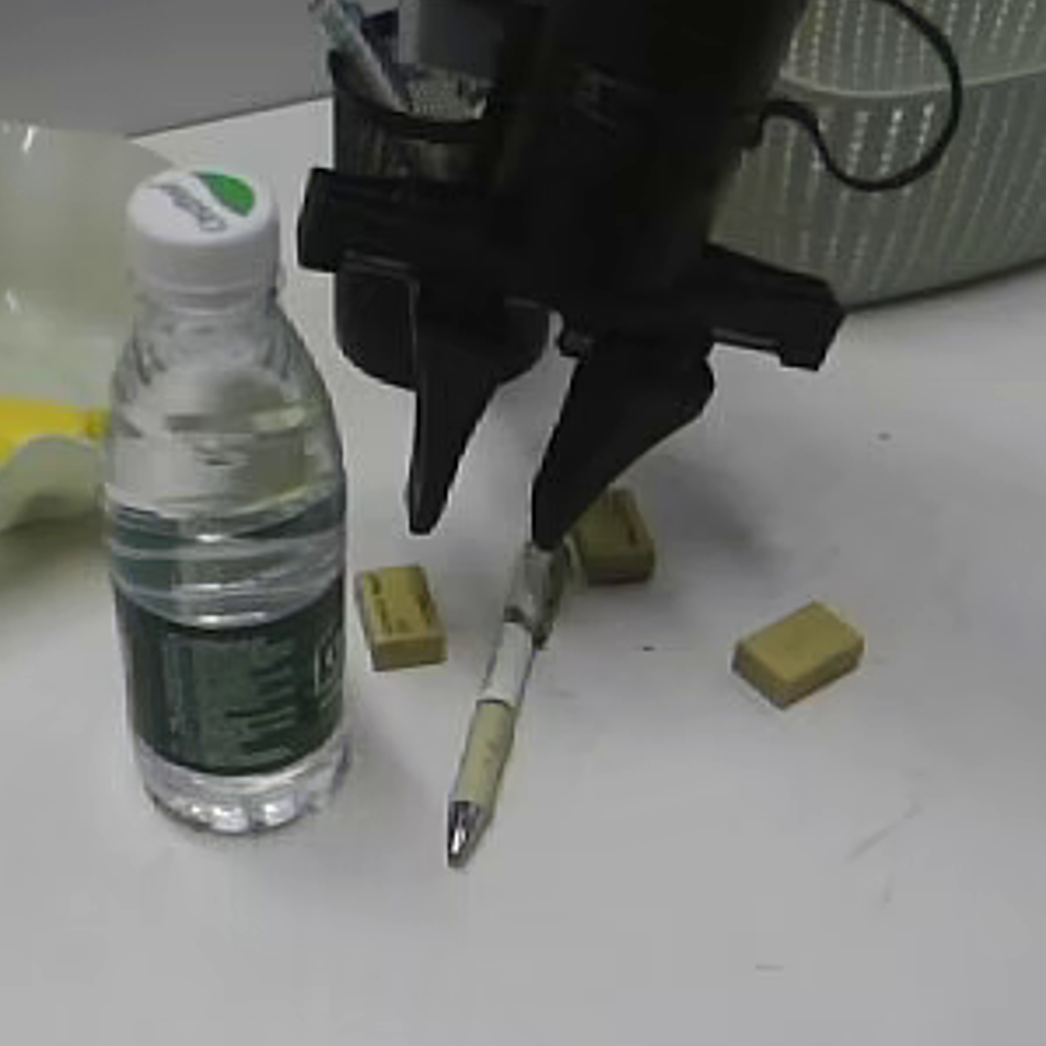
the bottle real width (cm) = 5.4
the grey pen seen at (536, 589) depth (from camera) (cm) = 51.7
